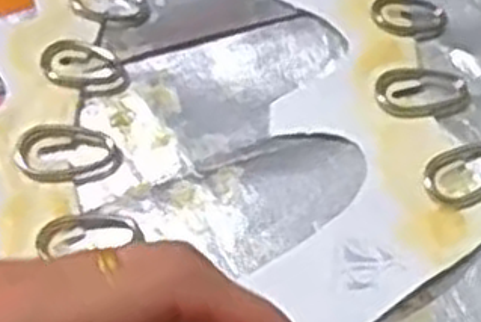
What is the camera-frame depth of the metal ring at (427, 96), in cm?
34.9
